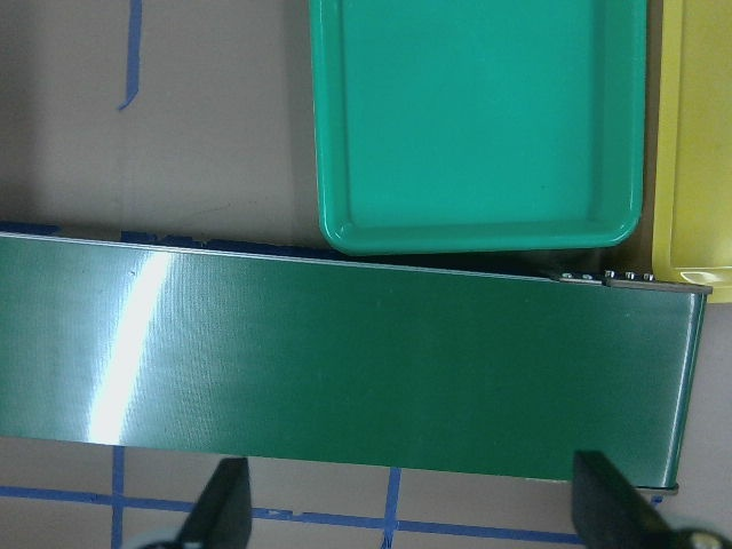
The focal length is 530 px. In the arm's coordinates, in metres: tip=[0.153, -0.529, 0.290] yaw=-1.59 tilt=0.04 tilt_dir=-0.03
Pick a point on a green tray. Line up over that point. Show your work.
Green tray: pixel (478, 122)
Where the gripper would land: (385, 331)
Offset right in the picture ≈ 0.079 m
Offset up in the picture ≈ 0.159 m
Picture right, in the arm's axes = (cos(yaw), sin(yaw)) = (cos(-1.59), sin(-1.59)) = (-0.019, -1.000)
Picture up, in the arm's axes = (-sin(yaw), cos(yaw)) = (1.000, -0.019)
Move = offset right · picture right + offset up · picture up = 0.079 · (-0.019, -1.000) + 0.159 · (1.000, -0.019) = (0.157, -0.082) m
Goal = tip + move = (0.153, -0.529) + (0.157, -0.082) = (0.310, -0.611) m
Length of the move = √(0.157² + (-0.082)²) = 0.177 m
Lined up already (within 0.02 m)? 0.177 ≥ 0.02, so no
